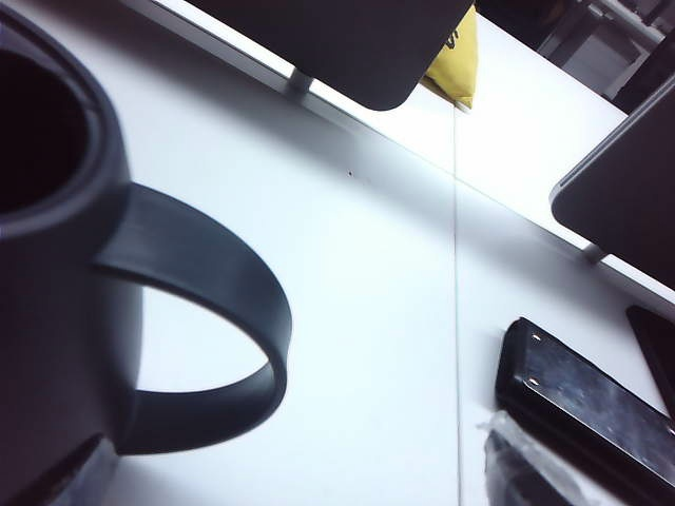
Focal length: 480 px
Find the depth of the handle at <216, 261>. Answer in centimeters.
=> Estimated at 12.9 centimetres.
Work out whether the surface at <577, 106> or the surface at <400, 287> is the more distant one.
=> The surface at <577, 106> is the farther one.
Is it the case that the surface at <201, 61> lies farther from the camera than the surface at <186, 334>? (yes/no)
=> Yes.
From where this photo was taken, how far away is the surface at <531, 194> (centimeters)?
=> That's 62.2 centimetres.
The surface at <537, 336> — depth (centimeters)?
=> Its depth is about 38.6 centimetres.
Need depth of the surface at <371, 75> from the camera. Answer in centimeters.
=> 47.4 centimetres or so.
